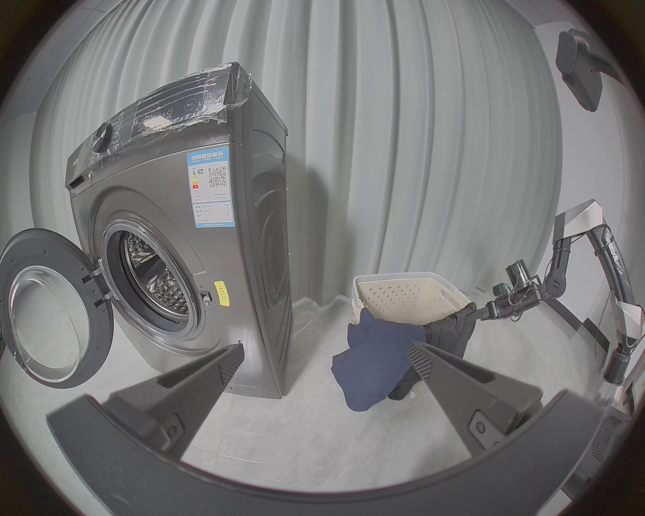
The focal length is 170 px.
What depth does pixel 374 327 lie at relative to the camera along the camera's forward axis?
39.0cm

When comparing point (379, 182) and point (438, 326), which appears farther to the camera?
point (379, 182)

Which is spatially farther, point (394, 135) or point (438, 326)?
point (394, 135)

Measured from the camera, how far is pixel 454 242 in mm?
866

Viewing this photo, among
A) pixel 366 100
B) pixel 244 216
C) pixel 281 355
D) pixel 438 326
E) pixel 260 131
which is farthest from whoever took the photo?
pixel 366 100

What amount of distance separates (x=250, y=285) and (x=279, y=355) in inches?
12.39

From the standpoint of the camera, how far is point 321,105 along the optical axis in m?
0.567

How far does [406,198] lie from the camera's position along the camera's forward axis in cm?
74.5

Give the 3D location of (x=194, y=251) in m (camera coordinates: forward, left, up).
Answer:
(0.247, 0.209, 0.010)

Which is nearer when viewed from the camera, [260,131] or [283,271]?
[260,131]

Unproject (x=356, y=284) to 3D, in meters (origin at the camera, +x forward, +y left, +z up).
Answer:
(0.597, -0.121, -0.093)

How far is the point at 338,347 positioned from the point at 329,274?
35.3cm

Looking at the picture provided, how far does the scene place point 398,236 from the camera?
83.0 cm

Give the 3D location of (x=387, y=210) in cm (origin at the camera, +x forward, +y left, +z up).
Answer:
(77.5, -30.4, 22.2)

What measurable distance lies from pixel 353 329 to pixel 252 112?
0.554 m

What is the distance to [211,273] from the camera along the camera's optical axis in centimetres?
26.5

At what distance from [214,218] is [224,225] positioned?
0.061 ft

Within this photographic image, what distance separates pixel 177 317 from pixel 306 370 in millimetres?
495

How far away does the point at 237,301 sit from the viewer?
0.943 feet

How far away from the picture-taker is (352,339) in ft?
1.547

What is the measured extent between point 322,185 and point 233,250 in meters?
0.552

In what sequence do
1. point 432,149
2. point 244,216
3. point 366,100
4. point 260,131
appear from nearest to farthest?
point 244,216 < point 260,131 < point 366,100 < point 432,149

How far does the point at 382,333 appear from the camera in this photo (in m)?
0.378
